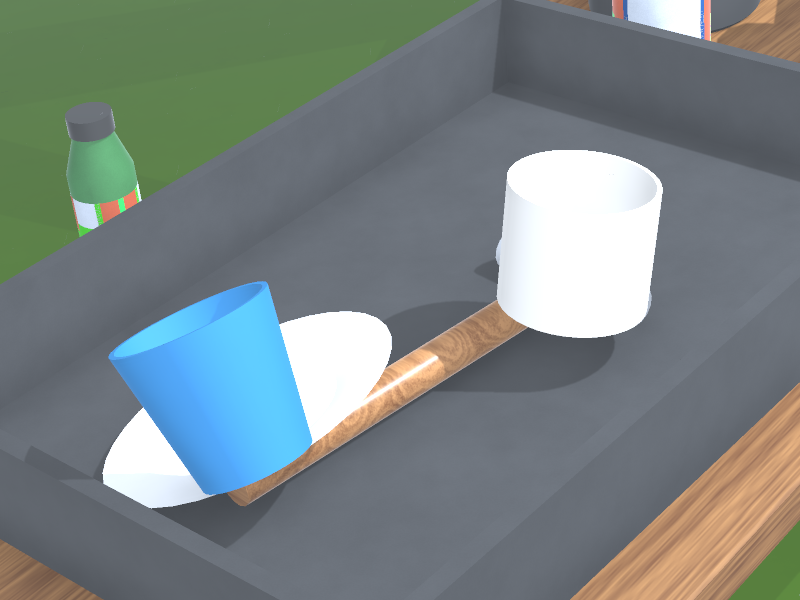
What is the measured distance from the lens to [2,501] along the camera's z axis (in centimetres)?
102.4

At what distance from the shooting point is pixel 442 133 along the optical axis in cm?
139.8

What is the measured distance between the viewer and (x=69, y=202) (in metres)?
2.68

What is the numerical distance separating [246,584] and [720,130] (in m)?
0.60

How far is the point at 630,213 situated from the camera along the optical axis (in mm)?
1058

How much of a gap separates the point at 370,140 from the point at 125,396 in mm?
304

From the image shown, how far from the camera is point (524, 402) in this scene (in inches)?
43.49

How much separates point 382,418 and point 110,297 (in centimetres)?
21.5

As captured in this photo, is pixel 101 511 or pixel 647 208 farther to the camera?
pixel 647 208

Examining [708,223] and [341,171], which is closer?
[708,223]

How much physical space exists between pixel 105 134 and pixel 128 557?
333 mm

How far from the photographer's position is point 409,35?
9.985 feet

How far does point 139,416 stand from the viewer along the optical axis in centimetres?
111.6

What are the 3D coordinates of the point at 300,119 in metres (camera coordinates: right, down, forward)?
(-0.068, -0.124, 1.285)

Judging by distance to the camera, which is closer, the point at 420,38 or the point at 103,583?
the point at 103,583

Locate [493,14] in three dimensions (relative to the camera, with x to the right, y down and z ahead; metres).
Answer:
(0.071, -0.217, 1.418)

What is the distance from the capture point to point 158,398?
0.94m
